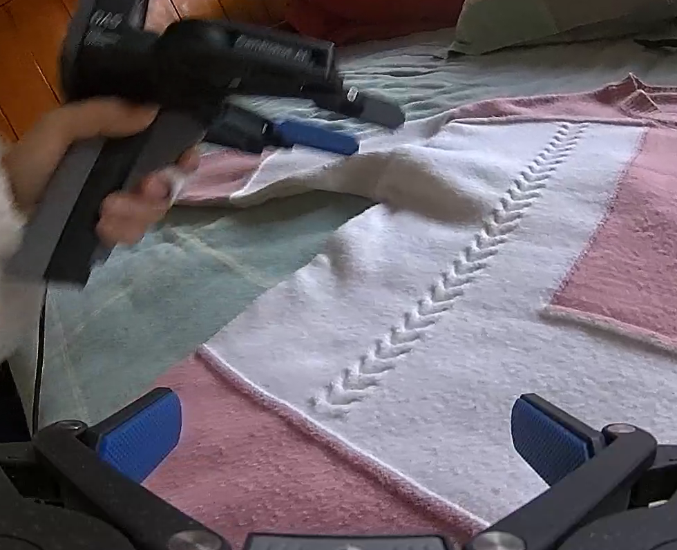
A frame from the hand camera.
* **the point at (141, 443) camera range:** 104 millimeters.
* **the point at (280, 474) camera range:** 194 millimeters.
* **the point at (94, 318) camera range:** 388 millimeters.
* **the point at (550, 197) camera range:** 277 millimeters.
